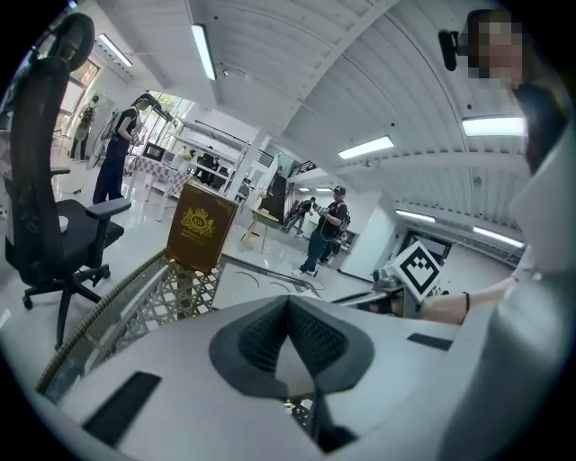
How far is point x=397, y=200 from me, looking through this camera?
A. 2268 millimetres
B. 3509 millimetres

B. 3509 millimetres

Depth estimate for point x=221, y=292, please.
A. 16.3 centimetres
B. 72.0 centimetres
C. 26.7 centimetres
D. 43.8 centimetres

C. 26.7 centimetres

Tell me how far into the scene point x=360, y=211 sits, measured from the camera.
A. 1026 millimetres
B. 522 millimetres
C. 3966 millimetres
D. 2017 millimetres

C. 3966 millimetres

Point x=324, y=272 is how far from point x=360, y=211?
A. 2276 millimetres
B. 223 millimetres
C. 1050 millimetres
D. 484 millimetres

A. 2276 millimetres

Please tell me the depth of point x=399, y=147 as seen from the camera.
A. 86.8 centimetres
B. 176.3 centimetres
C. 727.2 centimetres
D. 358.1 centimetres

B. 176.3 centimetres

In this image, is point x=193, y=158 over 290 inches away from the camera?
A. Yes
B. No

B. No

